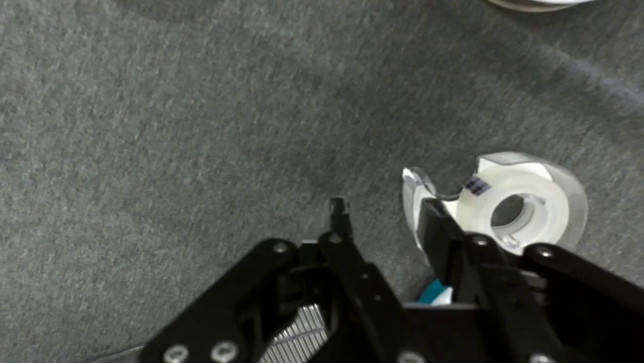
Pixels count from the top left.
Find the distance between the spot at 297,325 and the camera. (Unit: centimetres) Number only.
20.1
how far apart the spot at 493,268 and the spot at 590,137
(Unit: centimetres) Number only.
11.6
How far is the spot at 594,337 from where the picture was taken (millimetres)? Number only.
104
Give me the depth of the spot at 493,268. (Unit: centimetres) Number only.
10.3
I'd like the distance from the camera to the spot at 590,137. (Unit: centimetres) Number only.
17.5
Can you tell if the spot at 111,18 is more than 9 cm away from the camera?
Yes
